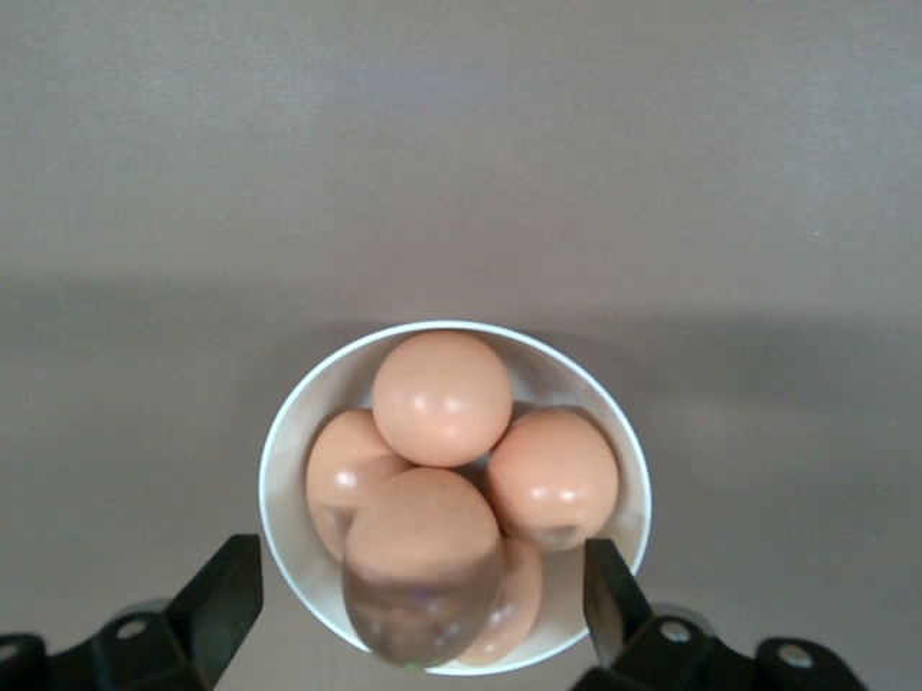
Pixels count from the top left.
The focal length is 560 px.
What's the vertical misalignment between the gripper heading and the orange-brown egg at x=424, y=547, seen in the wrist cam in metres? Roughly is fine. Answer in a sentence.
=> According to the wrist camera, the orange-brown egg at x=424, y=547 sits relative to the claw's center line at 0.01 m up.
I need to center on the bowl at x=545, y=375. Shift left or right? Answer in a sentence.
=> In this image, the bowl sits on the gripper's right.
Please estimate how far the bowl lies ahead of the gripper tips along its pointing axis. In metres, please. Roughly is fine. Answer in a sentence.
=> Only counting the approach direction, the bowl is forward of the fingertip plane by 0.02 m.
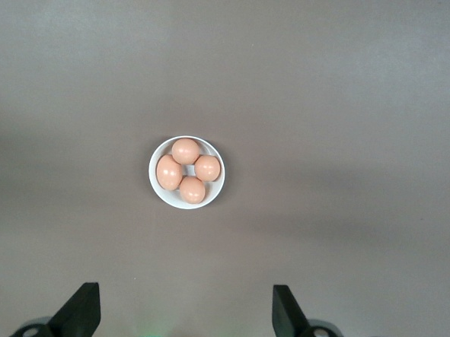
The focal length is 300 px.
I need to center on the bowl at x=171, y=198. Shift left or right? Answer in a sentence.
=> In this image, the bowl sits on the gripper's left.
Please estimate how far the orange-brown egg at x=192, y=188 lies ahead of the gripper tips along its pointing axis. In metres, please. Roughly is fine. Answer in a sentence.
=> Only counting the approach direction, the orange-brown egg at x=192, y=188 is forward of the fingertip plane by 0.31 m.
